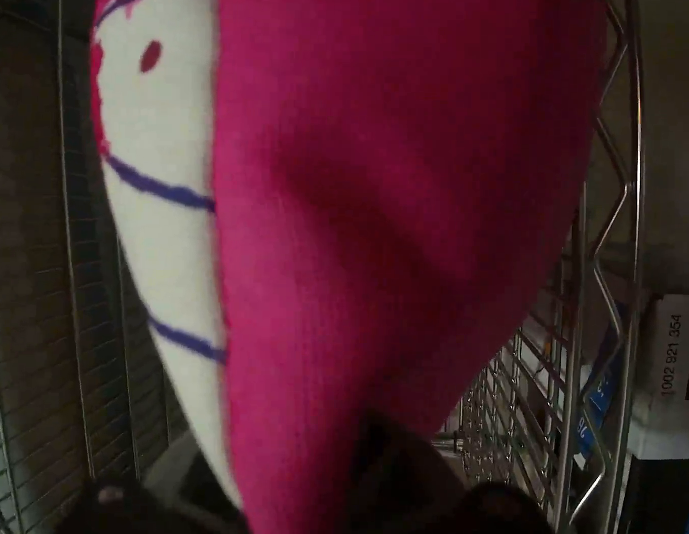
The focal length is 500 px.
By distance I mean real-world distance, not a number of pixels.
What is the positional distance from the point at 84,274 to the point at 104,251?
0.04 meters

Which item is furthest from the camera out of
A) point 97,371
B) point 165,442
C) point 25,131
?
point 165,442

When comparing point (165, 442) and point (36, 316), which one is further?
point (165, 442)

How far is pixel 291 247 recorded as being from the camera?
0.238 feet

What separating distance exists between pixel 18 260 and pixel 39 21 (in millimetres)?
201

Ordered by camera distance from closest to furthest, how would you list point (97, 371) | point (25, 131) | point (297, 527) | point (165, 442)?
point (297, 527)
point (25, 131)
point (97, 371)
point (165, 442)

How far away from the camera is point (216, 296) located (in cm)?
7.6

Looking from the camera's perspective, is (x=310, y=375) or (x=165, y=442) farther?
(x=165, y=442)

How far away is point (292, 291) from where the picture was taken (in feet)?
0.24

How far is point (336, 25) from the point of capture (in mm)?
77

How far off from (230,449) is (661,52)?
0.74m

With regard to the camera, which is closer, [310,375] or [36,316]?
[310,375]

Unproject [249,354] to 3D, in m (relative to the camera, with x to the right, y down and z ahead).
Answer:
(-0.014, 0.013, 0.074)

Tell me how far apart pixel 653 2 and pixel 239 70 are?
735 mm

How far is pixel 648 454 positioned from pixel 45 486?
0.42m

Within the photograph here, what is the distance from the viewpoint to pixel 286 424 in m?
0.07

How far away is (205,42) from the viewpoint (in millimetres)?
76

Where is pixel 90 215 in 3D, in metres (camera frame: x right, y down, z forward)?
(-0.228, -0.047, 0.424)

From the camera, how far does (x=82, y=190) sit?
16.27 inches

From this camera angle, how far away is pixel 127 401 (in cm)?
48.1

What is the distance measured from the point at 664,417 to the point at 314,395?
0.793 ft

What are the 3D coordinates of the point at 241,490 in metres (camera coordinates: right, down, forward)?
(-0.016, 0.035, 0.075)

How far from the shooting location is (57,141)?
381 mm
